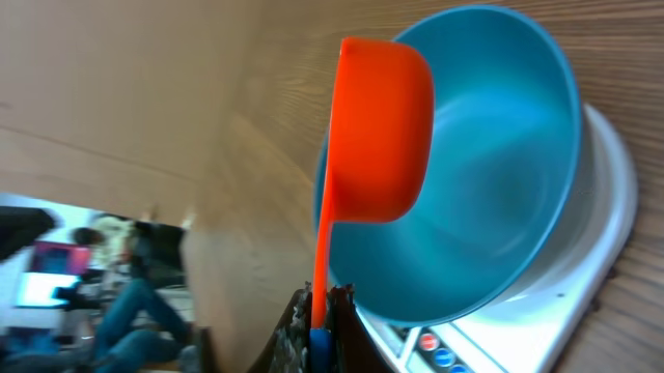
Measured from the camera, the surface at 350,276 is 207 millimetres away.
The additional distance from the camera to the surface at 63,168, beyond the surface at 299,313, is 722 millimetres.
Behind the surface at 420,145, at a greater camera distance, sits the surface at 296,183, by 395 millimetres.
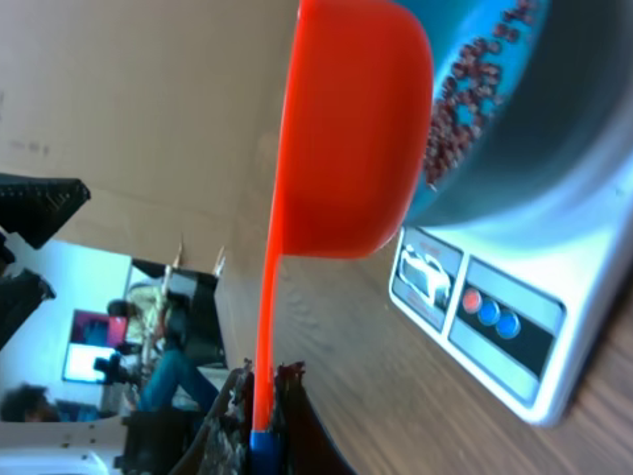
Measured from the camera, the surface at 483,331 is 247 millimetres away.
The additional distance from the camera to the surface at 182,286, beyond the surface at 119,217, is 2616 millimetres.
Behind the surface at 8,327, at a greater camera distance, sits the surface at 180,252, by 829 millimetres.
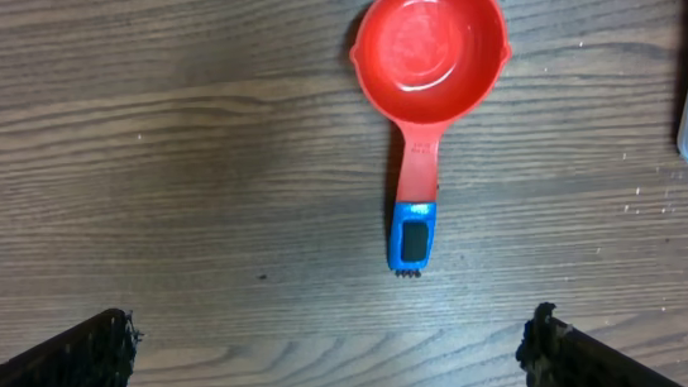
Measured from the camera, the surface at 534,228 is 233 millimetres away.
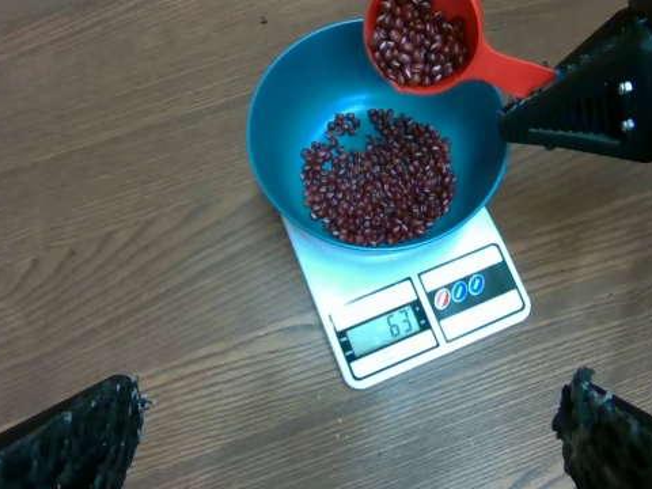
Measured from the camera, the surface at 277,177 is 314 millimetres away.
